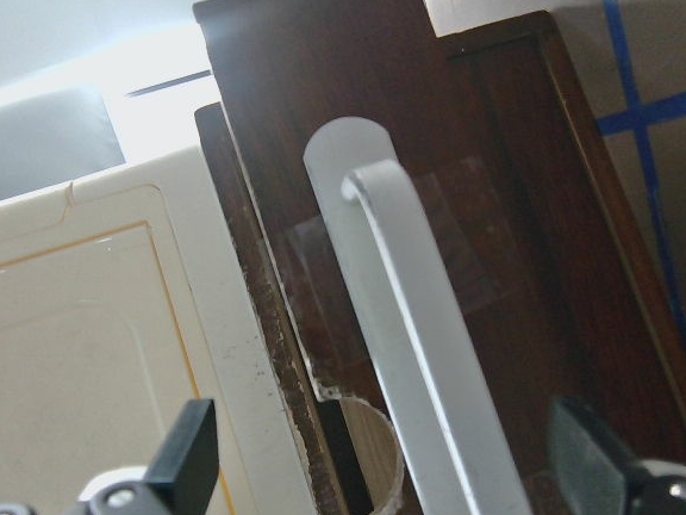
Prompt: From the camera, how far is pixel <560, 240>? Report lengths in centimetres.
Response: 28.7

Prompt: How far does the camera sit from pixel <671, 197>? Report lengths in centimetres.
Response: 26.2

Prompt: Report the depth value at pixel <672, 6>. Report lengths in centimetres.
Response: 22.4

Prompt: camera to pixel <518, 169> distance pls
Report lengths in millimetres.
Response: 291

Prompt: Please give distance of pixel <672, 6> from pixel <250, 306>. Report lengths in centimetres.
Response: 22.6

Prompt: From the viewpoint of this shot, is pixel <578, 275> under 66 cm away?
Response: Yep.

